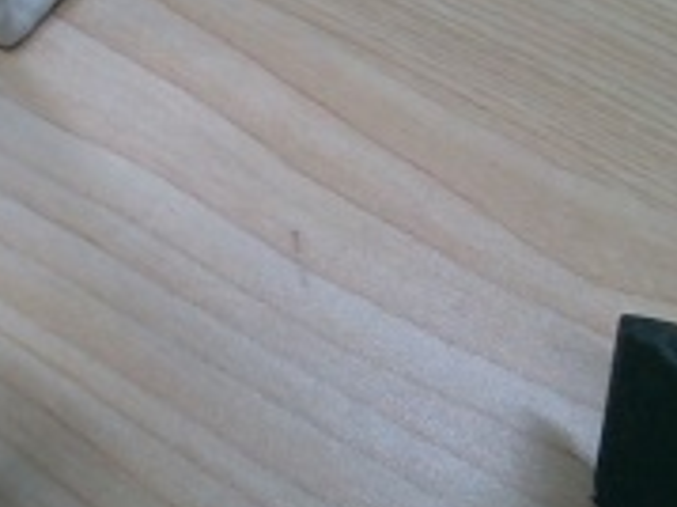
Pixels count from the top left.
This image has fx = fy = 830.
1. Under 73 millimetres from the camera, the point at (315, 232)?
no
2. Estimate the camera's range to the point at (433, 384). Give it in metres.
0.112 metres
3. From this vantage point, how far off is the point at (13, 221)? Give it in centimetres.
11.7 centimetres
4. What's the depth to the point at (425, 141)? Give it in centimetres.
13.4 centimetres
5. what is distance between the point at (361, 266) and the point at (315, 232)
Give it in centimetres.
0.9 centimetres
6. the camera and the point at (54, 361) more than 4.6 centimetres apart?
yes
